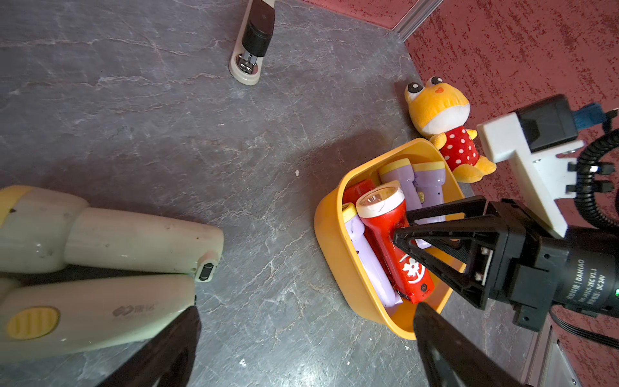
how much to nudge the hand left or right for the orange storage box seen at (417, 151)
0.169 metres right, more or less.
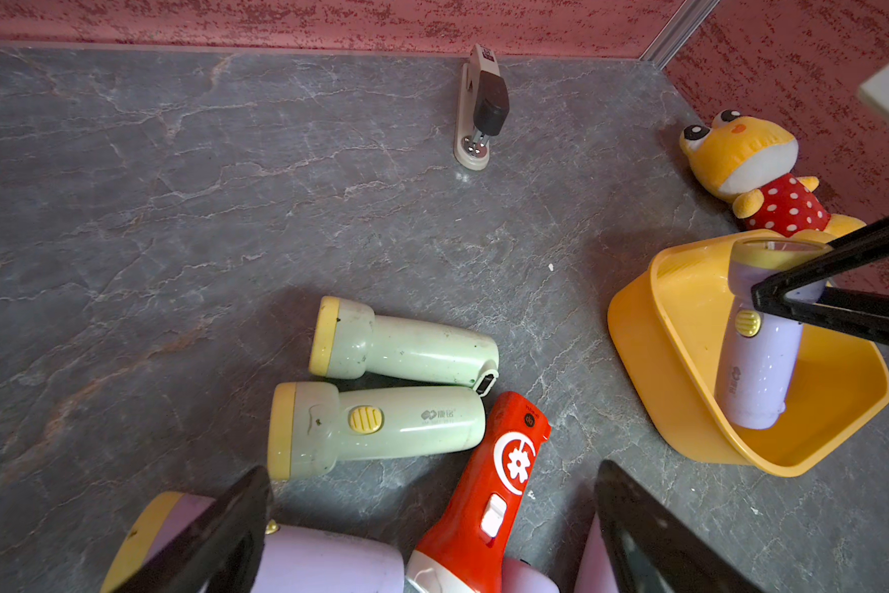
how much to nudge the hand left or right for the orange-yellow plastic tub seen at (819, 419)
0.306 metres right, more or less.
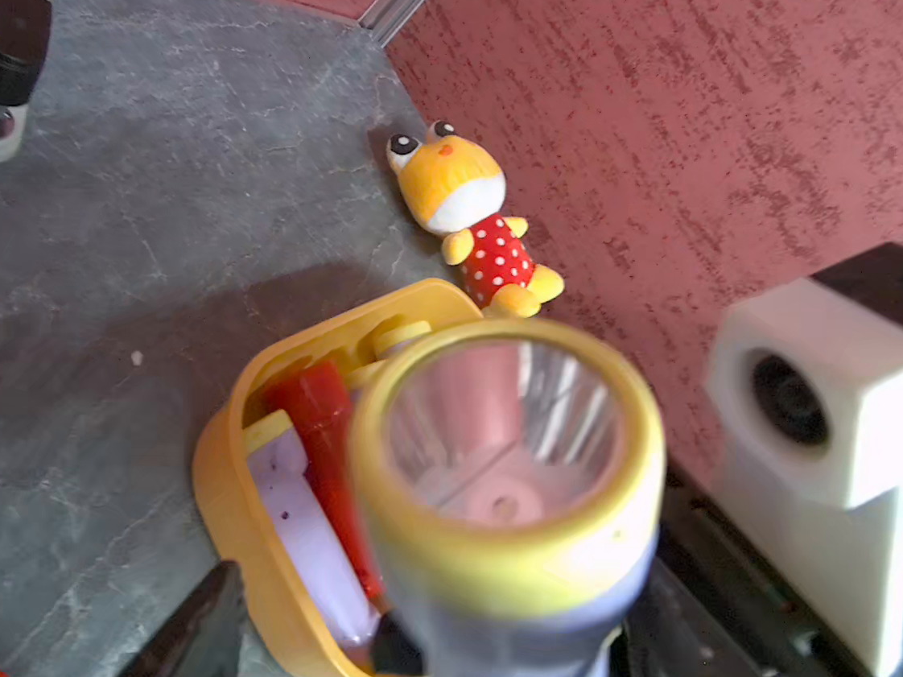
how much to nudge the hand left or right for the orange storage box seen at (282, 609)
0.066 metres left, more or less.
